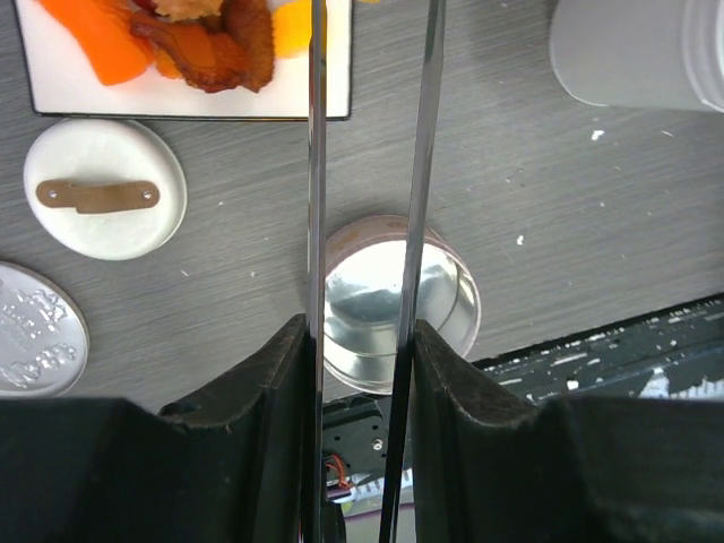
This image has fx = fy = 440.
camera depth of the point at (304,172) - 0.354 m.
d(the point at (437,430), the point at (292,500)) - 0.049 m.
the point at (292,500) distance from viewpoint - 0.109 m.
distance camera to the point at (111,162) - 0.310 m.
